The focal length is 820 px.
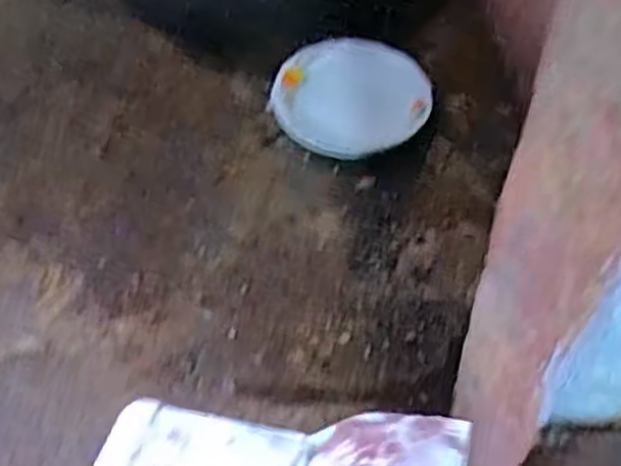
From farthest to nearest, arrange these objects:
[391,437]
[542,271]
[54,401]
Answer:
[54,401], [542,271], [391,437]

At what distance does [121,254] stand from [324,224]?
0.817ft

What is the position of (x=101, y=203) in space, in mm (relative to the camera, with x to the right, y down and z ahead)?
(-263, -36, 1054)

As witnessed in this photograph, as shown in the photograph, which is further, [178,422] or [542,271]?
[542,271]

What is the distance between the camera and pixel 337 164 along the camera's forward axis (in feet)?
3.570

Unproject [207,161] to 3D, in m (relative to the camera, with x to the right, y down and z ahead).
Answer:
(-0.133, -0.092, 1.084)

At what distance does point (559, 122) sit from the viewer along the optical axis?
0.399 meters

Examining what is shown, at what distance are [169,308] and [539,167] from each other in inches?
23.60

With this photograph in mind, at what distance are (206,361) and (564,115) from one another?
588 millimetres

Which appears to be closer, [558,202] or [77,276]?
[558,202]

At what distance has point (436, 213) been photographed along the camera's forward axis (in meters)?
1.032

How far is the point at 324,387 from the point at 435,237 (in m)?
0.253

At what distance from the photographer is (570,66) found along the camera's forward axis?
1.240ft

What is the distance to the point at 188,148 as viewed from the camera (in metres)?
1.100

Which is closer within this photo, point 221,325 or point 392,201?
point 221,325

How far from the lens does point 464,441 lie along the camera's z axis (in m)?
0.371

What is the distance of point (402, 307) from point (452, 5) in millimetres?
476

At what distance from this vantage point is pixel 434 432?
376mm

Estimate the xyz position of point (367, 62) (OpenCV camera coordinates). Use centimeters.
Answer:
(8.2, -24.4, 117.8)

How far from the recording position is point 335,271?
98.9 cm

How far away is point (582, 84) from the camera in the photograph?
369 millimetres

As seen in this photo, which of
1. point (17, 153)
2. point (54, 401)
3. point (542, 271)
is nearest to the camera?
point (542, 271)

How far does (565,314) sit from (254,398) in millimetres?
484
